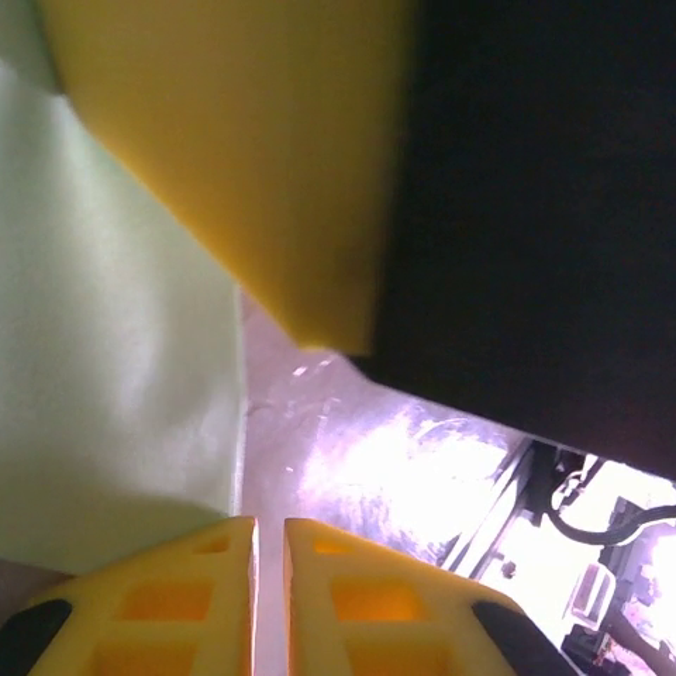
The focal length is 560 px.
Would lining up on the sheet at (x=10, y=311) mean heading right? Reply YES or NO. NO
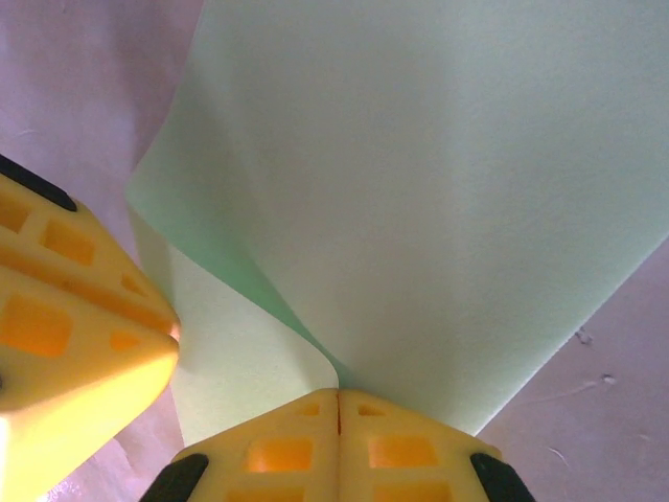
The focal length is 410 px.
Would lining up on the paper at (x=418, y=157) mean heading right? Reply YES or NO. YES
